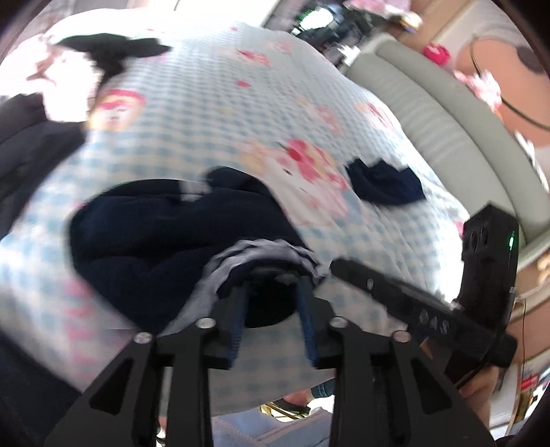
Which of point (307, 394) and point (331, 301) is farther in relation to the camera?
point (307, 394)

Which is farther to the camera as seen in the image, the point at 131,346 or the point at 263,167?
the point at 263,167

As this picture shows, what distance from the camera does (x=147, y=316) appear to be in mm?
114

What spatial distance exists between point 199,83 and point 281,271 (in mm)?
419

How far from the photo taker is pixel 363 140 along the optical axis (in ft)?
1.758

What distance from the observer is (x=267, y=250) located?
0.419 ft

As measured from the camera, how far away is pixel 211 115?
11.73 inches

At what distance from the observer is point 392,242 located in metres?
0.317

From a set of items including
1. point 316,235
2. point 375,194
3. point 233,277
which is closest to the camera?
point 233,277

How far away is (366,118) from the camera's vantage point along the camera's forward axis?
23.62 inches

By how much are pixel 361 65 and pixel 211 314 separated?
5.140ft

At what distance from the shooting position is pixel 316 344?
7.0cm

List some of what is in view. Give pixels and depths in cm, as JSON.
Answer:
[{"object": "bed", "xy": [223, 113], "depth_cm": 31.5}, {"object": "dark navy garment", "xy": [172, 234], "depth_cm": 13.4}]

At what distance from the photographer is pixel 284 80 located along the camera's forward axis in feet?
1.822

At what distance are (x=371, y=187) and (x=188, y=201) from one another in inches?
13.19

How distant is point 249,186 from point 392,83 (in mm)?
1208

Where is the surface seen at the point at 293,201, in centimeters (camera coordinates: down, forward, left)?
(-3.4, 27.3, -3.0)

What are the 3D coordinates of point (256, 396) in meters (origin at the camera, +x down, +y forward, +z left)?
(0.162, 0.156, 0.013)
